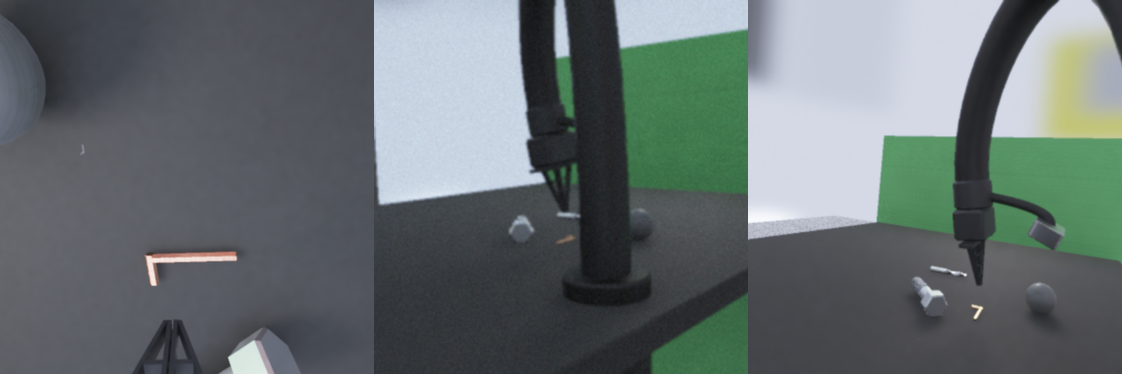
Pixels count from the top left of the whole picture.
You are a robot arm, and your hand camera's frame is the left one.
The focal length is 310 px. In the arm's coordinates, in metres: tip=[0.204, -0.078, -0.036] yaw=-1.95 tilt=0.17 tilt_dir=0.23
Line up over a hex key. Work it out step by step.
Hex key: pixel (183, 258)
Where the gripper would land: (188, 261)
Error right in the picture ≈ -0.002 m
Error up in the picture ≈ 0.003 m
Picture right, in the arm's axes = (cos(yaw), sin(yaw)) = (cos(-1.95), sin(-1.95)) = (-0.370, -0.929)
Picture up, in the arm's axes = (-sin(yaw), cos(yaw)) = (0.929, -0.370)
Move = error right · picture right + error up · picture up = -0.002 · (-0.370, -0.929) + 0.003 · (0.929, -0.370) = (0.004, 0.001) m
Goal = tip + move = (0.204, -0.078) + (0.004, 0.001) = (0.208, -0.077) m
Distance to move = √(0.004² + 0.001²) = 0.004 m
Lined up before moving (within 0.02 m)? 0.004 < 0.02, so yes
